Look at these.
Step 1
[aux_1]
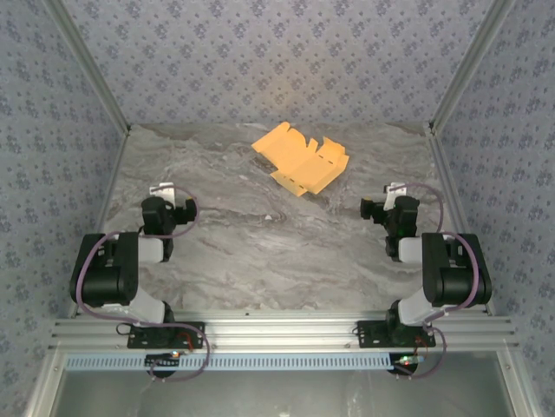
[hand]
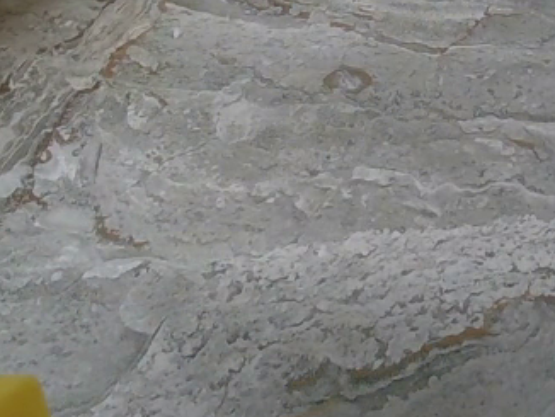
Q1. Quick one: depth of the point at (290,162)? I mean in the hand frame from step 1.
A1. roughly 18.9 centimeters

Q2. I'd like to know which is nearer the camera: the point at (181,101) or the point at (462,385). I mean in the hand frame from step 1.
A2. the point at (462,385)

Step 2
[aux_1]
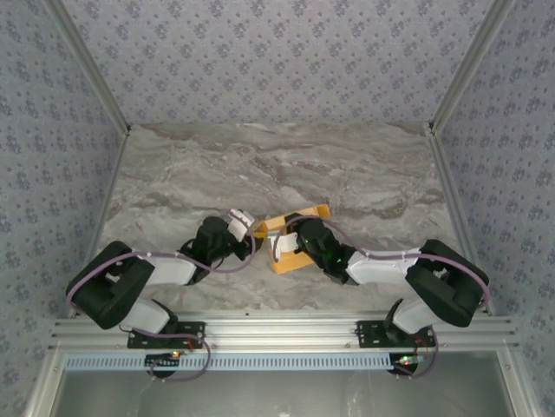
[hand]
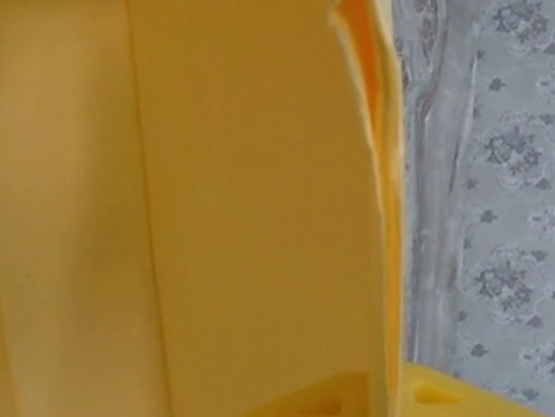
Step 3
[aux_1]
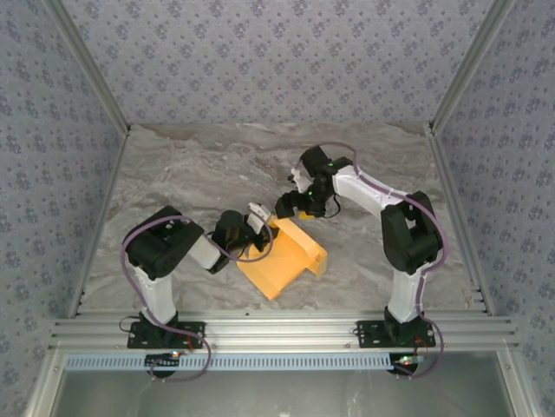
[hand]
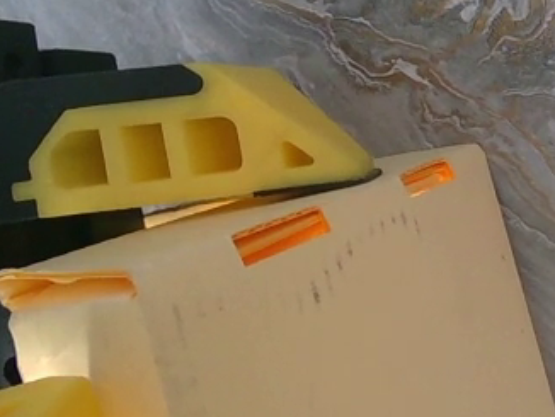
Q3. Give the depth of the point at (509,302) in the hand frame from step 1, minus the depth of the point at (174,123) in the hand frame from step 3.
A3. 3.0 centimeters

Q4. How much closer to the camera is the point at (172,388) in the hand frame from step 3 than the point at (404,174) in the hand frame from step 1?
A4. 9.3 centimeters

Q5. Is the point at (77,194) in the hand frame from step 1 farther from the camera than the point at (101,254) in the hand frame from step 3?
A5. yes

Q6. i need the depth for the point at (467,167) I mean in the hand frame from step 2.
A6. roughly 54.3 centimeters

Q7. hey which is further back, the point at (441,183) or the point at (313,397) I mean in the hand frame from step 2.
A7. the point at (441,183)

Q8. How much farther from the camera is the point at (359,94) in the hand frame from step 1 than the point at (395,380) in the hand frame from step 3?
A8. 7.8 centimeters

